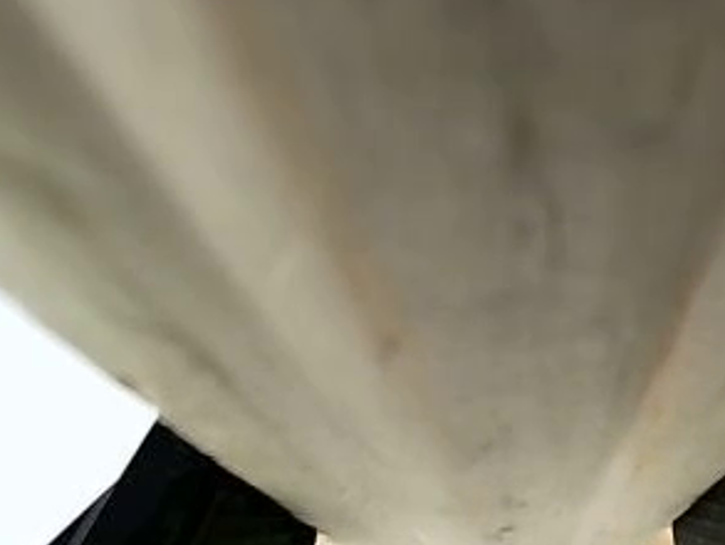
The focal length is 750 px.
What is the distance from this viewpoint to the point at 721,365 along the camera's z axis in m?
0.050

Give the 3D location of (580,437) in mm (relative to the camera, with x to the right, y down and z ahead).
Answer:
(17, 13, 57)

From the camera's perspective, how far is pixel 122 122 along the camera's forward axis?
41 millimetres

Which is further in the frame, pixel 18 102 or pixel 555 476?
pixel 555 476

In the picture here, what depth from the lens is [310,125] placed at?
3.9 centimetres

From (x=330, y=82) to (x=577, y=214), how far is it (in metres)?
0.015

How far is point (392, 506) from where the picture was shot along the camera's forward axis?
0.070 metres

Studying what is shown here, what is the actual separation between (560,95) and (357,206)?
1.3cm

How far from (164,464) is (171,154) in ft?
0.120

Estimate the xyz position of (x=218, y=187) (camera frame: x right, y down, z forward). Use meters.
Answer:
(-0.007, -0.005, 0.043)

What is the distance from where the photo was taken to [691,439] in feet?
0.191

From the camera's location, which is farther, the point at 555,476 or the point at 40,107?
the point at 555,476

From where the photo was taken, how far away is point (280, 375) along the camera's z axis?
0.186ft

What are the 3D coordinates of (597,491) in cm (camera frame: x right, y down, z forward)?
(2.1, 2.0, 6.5)

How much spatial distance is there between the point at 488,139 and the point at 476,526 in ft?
0.148

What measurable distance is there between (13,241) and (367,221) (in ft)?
0.068

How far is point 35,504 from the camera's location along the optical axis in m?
0.217

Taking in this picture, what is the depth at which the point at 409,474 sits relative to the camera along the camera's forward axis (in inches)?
2.54

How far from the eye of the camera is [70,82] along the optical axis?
1.55 inches
